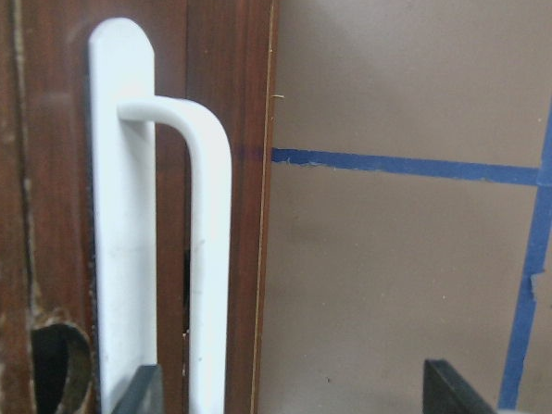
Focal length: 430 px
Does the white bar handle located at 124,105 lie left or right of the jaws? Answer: Left.
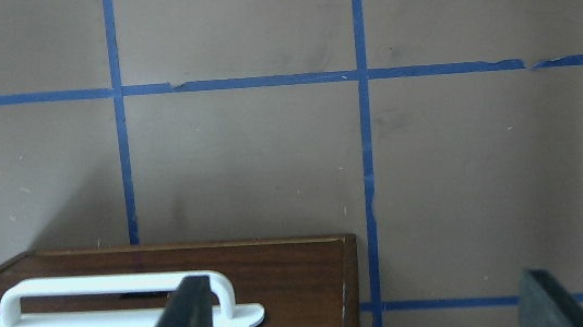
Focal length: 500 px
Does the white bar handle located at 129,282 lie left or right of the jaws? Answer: Left.
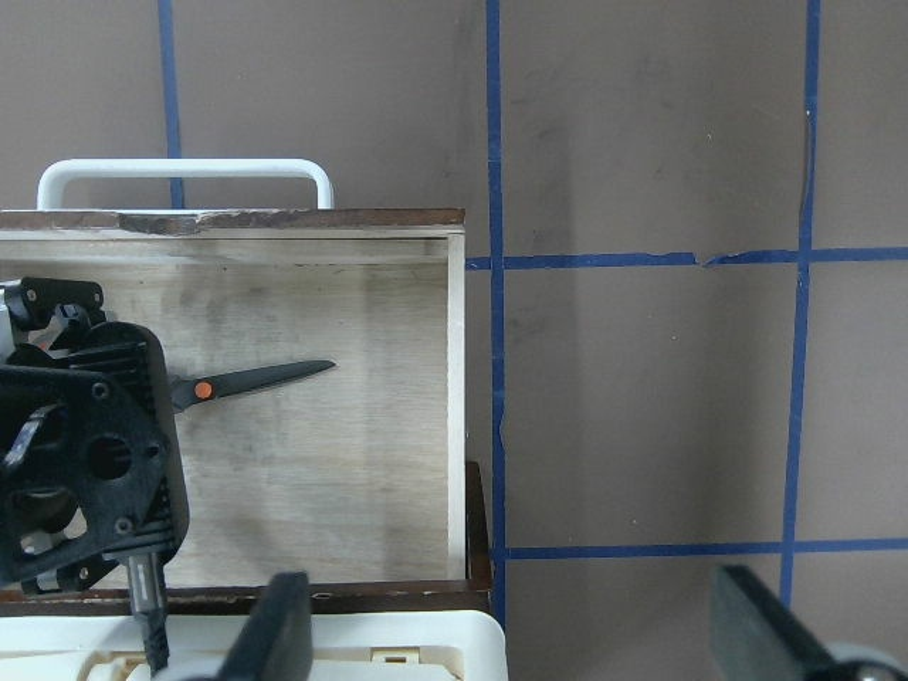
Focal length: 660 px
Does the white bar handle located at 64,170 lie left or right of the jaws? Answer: Left.
